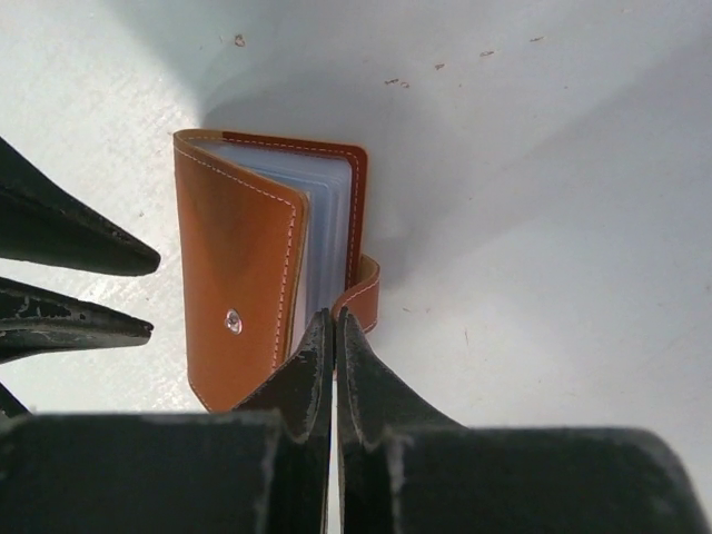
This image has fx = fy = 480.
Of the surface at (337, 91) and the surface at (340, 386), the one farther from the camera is the surface at (337, 91).
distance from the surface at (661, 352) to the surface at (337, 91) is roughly 15.4 centimetres
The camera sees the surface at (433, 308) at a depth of 19.6 centimetres.
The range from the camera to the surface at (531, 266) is 18.0 centimetres.
